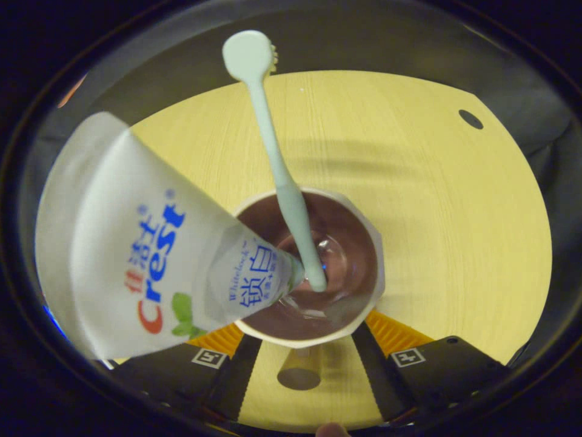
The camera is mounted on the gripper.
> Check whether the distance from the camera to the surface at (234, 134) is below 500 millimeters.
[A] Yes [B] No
A
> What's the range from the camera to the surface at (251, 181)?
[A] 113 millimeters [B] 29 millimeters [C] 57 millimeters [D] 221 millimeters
D
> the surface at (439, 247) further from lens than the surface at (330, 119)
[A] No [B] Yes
A
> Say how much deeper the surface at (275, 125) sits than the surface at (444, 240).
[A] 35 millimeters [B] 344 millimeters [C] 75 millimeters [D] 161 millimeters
C
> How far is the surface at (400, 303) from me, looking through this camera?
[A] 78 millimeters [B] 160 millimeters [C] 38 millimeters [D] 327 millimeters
B
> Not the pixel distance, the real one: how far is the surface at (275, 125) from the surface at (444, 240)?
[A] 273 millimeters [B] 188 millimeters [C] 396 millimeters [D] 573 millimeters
A
